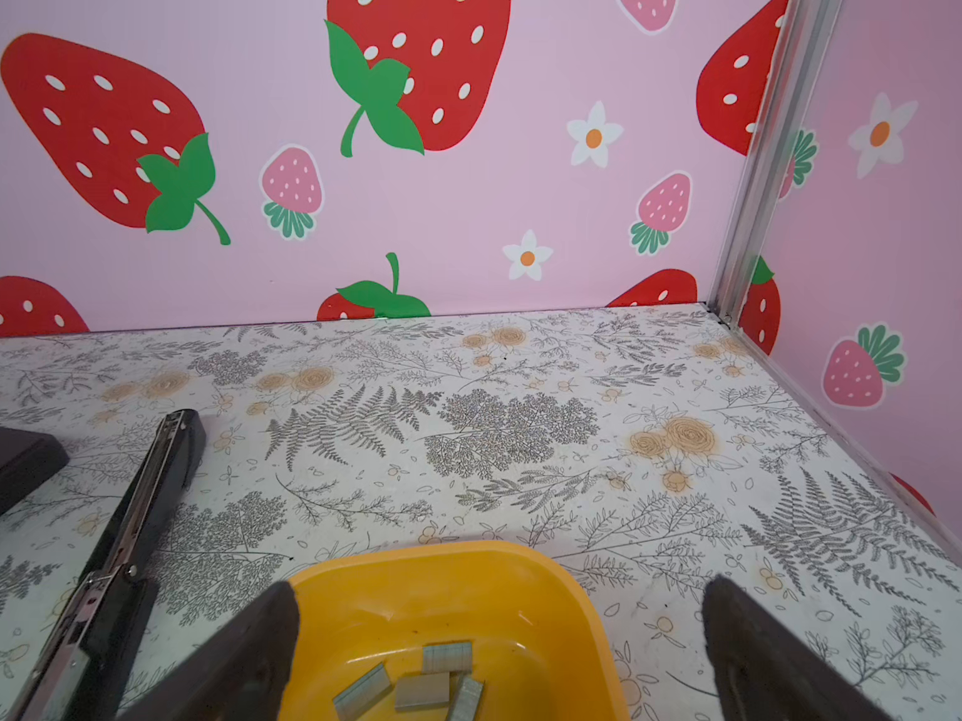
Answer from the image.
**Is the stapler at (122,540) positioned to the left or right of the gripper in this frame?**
Left.

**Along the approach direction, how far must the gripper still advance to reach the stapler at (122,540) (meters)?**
0.127 meters.

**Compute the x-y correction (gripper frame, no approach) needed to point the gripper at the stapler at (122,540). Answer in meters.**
Left by 0.231 meters; down by 0.120 meters.

